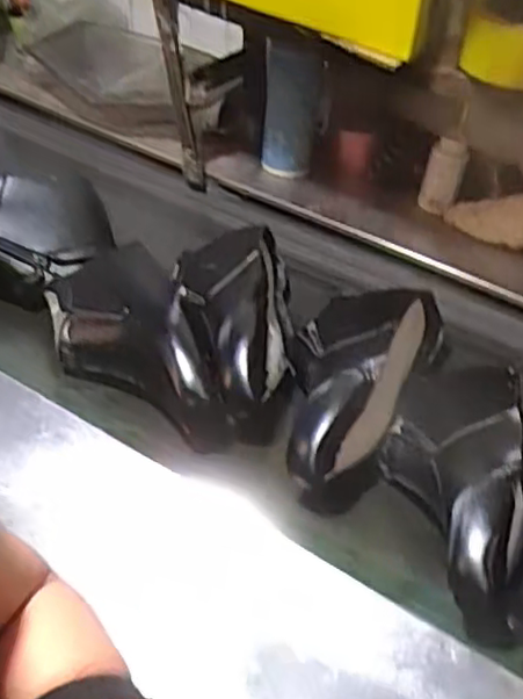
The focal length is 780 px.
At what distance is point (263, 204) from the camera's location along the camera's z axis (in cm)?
108.9

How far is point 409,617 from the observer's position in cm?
60.2

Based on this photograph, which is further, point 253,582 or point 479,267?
point 479,267

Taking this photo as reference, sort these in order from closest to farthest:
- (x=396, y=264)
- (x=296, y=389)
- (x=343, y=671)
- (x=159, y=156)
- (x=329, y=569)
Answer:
(x=343, y=671) < (x=329, y=569) < (x=296, y=389) < (x=396, y=264) < (x=159, y=156)

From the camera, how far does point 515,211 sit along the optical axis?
1.026 m

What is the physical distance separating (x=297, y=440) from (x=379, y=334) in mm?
143

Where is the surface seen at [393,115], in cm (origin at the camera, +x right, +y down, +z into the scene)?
(18.4, -32.2, 111.3)

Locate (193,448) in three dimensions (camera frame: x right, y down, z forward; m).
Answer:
(-0.069, 0.101, 0.777)

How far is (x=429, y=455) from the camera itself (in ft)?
2.351

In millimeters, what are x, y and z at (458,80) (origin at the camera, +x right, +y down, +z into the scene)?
(204, -275, 828)

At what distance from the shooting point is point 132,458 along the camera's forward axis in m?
0.713

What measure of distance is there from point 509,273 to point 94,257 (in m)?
0.537

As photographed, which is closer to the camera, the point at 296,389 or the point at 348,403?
the point at 348,403

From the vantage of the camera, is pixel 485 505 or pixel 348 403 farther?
pixel 348 403

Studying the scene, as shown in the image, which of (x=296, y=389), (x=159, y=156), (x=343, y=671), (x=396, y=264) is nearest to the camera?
(x=343, y=671)

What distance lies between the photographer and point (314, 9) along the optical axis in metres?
0.811

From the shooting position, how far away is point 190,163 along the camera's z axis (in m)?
1.117

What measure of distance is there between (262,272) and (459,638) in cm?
42.5

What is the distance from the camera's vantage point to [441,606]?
0.632m

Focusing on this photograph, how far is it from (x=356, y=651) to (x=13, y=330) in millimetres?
576

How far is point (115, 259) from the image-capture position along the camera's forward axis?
96.0 centimetres

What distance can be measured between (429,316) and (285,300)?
179 mm

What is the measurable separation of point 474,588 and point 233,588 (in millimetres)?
199
